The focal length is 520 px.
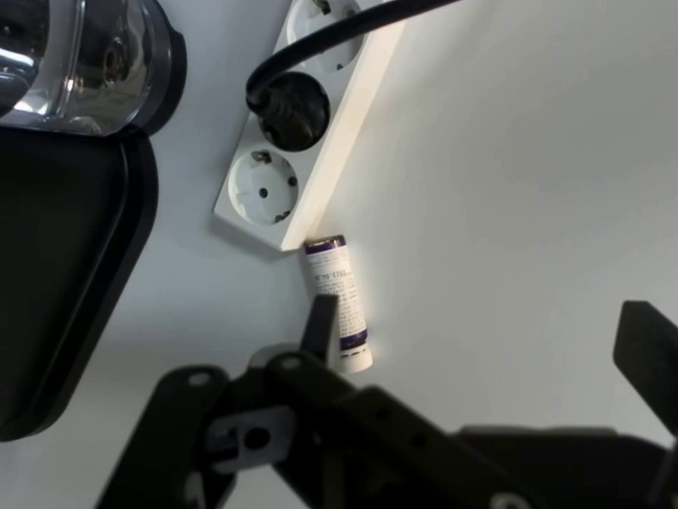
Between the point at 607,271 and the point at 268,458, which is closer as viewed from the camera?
the point at 268,458

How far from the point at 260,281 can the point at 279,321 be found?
0.027 meters

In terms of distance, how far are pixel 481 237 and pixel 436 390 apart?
0.305ft

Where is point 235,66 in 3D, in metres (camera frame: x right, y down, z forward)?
(-0.060, -0.110, 0.312)

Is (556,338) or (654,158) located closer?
(654,158)

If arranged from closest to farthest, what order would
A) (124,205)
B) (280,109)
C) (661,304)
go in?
1. (280,109)
2. (661,304)
3. (124,205)

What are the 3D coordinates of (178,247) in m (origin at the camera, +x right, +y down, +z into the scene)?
(-0.101, -0.004, 0.340)

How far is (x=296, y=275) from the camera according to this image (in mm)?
316

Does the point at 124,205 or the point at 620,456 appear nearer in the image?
the point at 620,456

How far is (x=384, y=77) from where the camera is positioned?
0.284m

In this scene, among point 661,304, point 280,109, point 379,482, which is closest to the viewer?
point 379,482

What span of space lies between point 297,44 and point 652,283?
0.208 meters

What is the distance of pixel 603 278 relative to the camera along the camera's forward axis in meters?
0.261

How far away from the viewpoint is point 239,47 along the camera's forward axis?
310 mm

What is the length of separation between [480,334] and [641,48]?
6.55 inches

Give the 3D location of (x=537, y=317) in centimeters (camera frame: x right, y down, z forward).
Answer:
(10.8, 3.4, 27.4)

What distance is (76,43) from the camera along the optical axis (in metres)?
0.265

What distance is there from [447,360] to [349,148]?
0.437 ft

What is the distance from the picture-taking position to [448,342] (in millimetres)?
292

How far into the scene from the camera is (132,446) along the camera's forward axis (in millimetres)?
92

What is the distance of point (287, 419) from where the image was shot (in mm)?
113

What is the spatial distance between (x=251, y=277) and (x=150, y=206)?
7.8 centimetres

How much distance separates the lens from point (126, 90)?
295 millimetres
